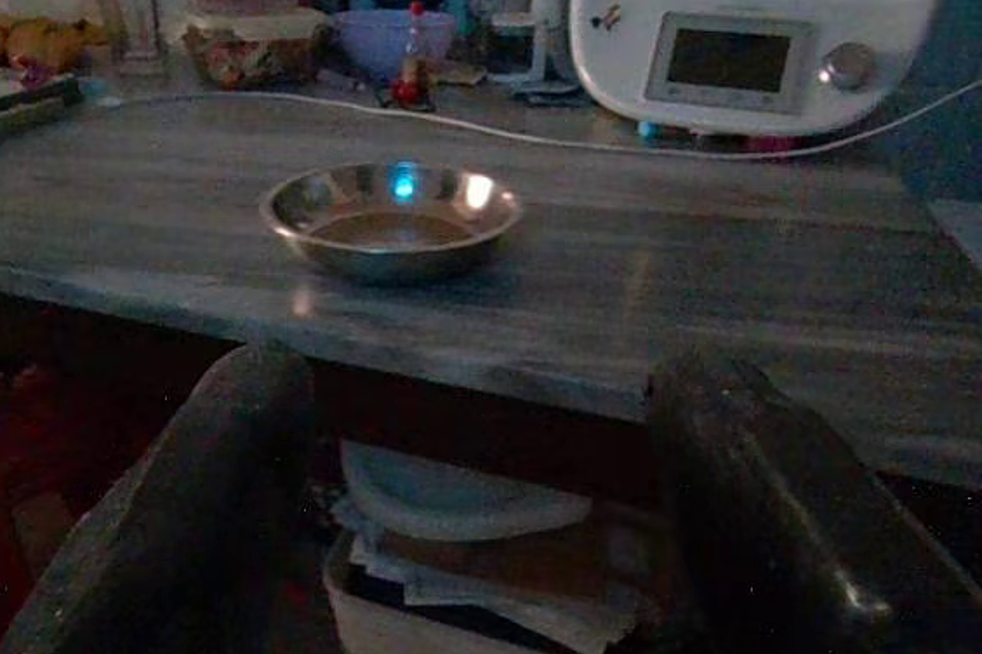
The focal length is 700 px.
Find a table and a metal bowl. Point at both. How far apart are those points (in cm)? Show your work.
Table: at (776, 301), depth ≈ 34.6 cm
Metal bowl: at (391, 221), depth ≈ 40.1 cm
Offset in the image plane ≈ 19.8 cm
Depth offset = 40.1 - 34.6 = 5.5 cm
Straight-line distance = √(offset in the image plane² + depth offset²) = √(19.8² + 5.5²) = 20.5 cm
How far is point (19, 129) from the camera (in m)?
0.573
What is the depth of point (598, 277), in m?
0.363
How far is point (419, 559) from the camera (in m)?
0.747
